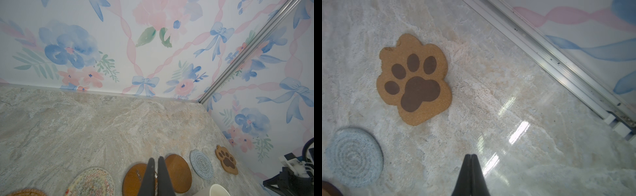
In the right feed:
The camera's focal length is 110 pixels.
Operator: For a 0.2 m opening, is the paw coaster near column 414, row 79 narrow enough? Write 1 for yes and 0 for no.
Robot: 1
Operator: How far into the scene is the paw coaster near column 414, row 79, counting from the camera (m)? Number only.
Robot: 0.165
